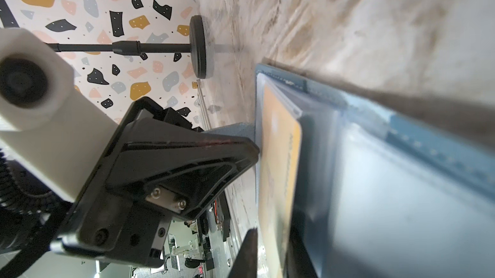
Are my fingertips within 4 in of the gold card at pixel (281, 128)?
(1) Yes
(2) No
(1) Yes
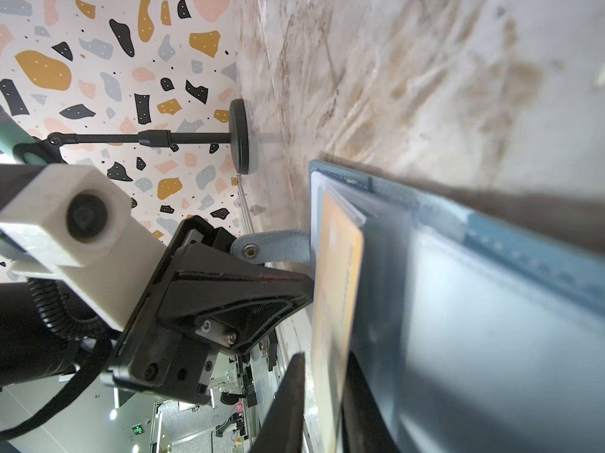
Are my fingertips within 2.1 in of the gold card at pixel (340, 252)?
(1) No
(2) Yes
(2) Yes
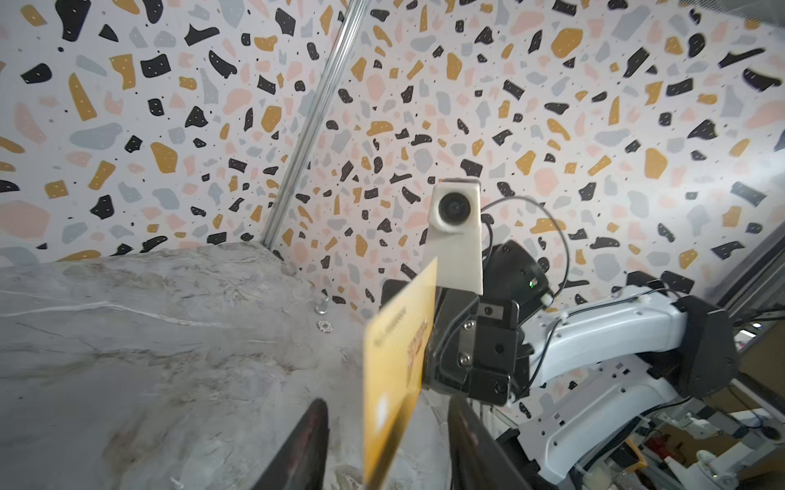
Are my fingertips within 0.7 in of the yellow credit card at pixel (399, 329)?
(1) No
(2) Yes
(1) No
